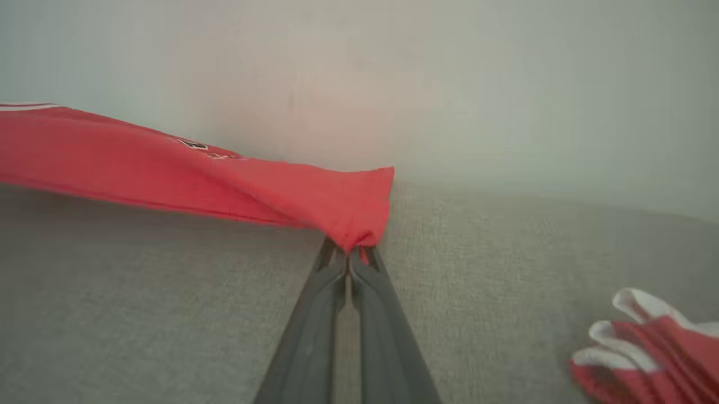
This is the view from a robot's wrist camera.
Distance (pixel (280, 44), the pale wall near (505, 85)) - 23.9 centimetres.
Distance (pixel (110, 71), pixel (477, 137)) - 48.1 centimetres.
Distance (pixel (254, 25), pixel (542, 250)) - 34.1 centimetres.
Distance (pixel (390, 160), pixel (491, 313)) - 25.1 centimetres.
